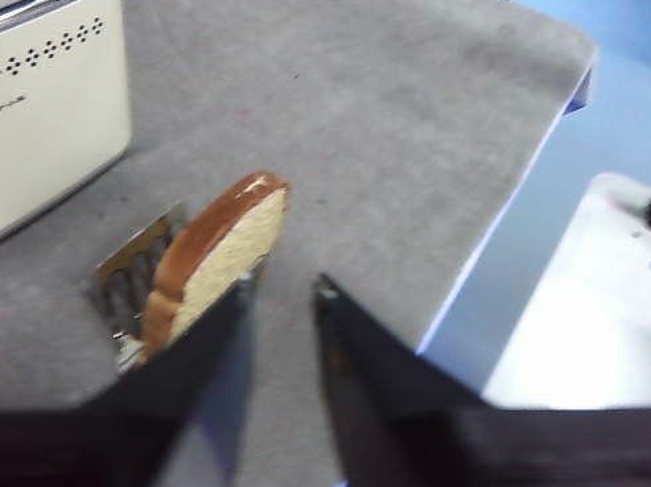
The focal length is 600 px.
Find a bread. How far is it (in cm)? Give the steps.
Position in the image: (237, 231)
Endpoints: (144, 317), (287, 183)
Size in the image = √((287 − 144)² + (317 − 183)²) = 196 px
Actual size ≈ 10.5 cm
Distance from the camera = focal length × actual size ÷ size in the image = 600 × 10.5 ÷ 196 = 32.1 cm
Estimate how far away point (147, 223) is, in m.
0.475
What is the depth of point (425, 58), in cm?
70.5
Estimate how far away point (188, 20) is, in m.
0.704
